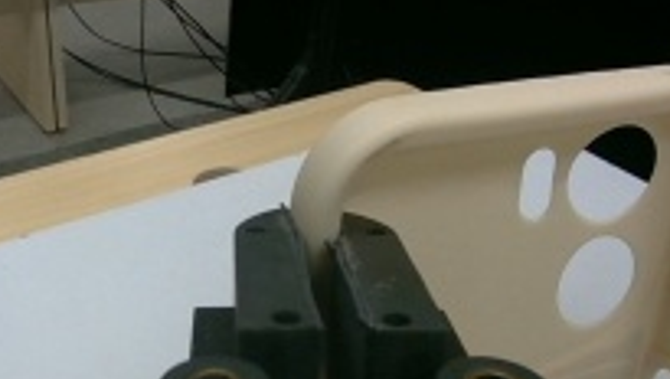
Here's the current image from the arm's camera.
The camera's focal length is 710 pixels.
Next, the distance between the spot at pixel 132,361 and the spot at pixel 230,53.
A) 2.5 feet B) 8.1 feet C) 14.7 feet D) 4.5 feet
D)
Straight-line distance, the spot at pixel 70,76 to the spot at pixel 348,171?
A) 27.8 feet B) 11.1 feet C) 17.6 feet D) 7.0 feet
D)
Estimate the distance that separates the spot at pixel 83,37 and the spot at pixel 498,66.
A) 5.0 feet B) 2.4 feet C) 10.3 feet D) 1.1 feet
A)
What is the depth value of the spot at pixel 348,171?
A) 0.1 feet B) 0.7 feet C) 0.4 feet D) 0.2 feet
C)
